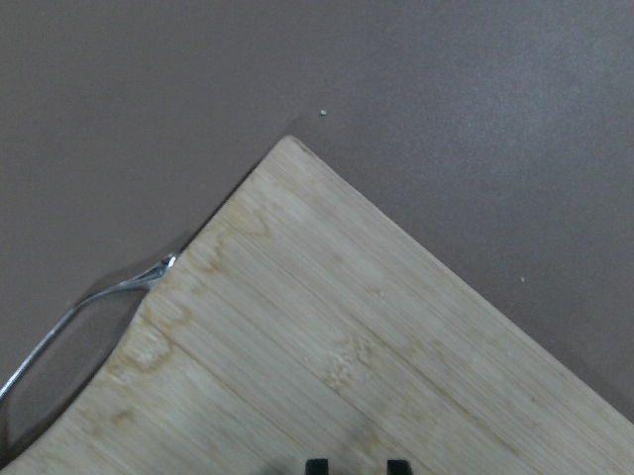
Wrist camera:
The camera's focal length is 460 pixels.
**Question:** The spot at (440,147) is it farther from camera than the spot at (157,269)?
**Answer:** Yes.

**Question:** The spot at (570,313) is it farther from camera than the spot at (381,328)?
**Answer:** Yes.

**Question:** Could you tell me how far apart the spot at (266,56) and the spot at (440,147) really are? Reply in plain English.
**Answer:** Measured in 3D, the distance from the spot at (266,56) to the spot at (440,147) is 8.4 cm.

